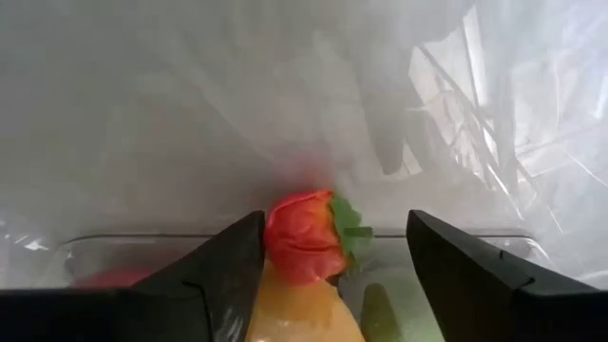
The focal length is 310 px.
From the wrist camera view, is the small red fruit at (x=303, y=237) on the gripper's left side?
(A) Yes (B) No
(A) Yes
